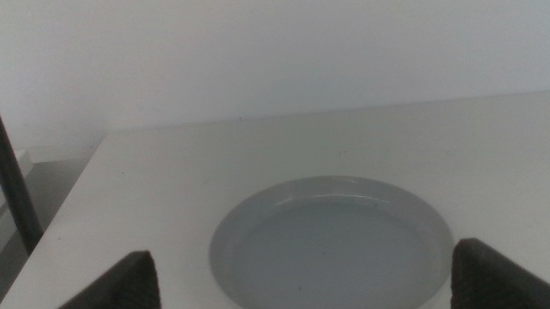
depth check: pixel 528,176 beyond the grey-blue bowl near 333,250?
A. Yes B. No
A.
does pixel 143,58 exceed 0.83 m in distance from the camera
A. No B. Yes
A.
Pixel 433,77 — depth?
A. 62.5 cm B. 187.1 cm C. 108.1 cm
A.
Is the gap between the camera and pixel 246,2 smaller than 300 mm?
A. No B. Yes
A.
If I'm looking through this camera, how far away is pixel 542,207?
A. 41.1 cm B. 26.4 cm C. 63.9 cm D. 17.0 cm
A.
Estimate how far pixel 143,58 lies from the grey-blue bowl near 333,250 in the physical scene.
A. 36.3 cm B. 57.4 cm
A.
